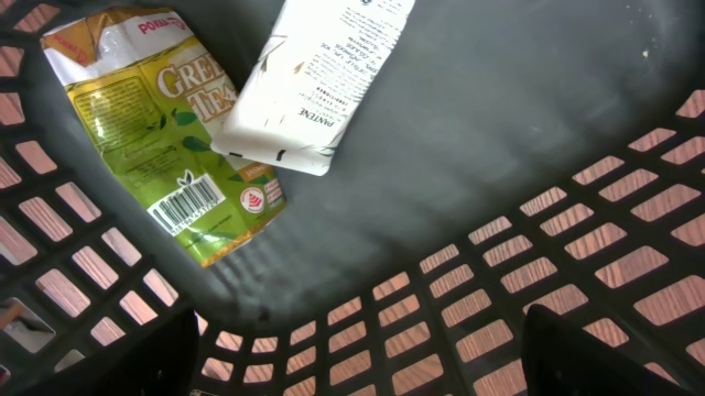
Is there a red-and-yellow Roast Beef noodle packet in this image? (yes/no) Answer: no
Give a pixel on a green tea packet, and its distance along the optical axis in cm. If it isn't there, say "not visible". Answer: (165,143), 18.7 cm
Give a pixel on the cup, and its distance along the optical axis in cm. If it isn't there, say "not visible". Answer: not visible
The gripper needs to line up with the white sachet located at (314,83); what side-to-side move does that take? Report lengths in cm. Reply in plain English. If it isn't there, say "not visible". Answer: Close to 1.8 cm left.
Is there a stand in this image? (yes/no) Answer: no
